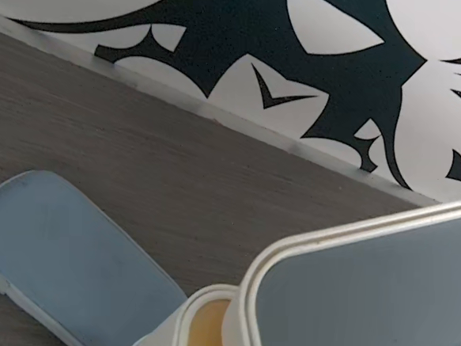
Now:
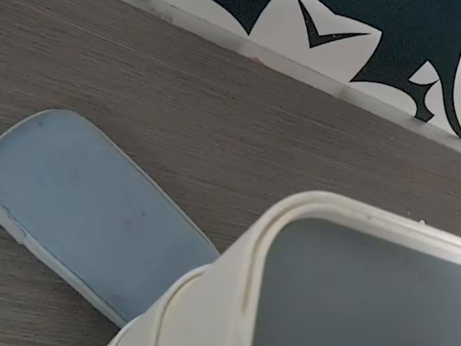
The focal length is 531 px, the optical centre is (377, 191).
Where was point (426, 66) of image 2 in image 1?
[369, 123]
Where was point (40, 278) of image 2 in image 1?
[19, 325]
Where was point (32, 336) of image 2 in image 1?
out of view
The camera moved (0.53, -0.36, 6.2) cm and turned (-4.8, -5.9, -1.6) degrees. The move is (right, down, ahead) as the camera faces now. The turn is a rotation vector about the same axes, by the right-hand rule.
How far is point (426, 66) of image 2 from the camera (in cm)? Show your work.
Same point in image 1: (369, 123)
Lens distortion: small, but non-square pixels can throw off triangulation
Depth ≈ 60.6 cm
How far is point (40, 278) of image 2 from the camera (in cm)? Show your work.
Same point in image 1: (19, 325)
Lens distortion: small, but non-square pixels can throw off triangulation
Depth ≈ 36.5 cm
